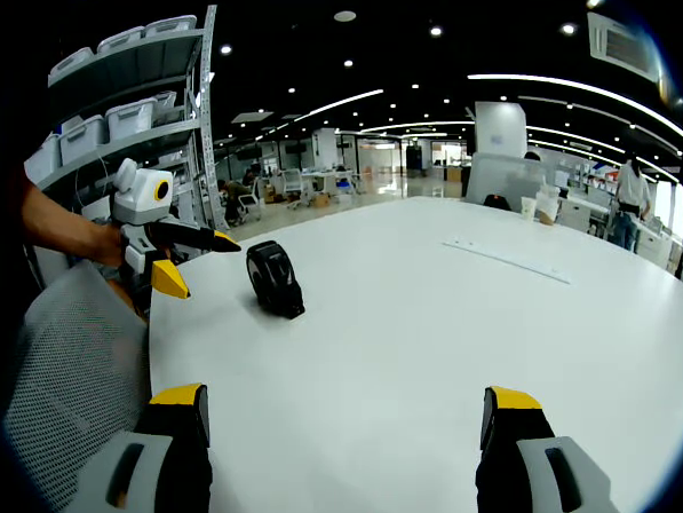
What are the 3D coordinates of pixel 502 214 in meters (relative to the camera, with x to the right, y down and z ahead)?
(0.611, -0.168, 0.767)

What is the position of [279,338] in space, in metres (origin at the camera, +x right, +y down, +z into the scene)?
(-0.070, 0.091, 0.256)

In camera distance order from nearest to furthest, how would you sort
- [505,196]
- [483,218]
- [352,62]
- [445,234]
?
[445,234] → [483,218] → [505,196] → [352,62]

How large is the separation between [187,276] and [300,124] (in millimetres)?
5618

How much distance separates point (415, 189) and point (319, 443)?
5.19 meters

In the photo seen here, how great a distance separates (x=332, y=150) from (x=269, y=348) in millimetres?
5597

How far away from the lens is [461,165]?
4.86 metres

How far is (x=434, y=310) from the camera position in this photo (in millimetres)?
283

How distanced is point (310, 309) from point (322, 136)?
5.53m

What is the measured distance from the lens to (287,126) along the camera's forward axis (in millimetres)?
5005

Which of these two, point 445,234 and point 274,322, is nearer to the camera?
point 274,322

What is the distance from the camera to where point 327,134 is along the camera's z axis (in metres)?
5.07

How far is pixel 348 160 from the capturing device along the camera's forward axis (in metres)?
5.24

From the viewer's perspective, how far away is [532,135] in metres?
4.22

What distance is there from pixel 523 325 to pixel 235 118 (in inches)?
202.07

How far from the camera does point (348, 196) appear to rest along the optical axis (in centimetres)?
466.6

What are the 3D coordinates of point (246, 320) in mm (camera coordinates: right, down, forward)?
(-124, 81, 290)

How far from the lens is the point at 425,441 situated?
5.12 inches

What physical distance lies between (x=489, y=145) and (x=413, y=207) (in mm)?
4765

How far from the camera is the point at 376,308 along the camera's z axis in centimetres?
29.9

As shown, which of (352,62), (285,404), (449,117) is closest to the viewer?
(285,404)

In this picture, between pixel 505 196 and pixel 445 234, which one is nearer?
pixel 445 234
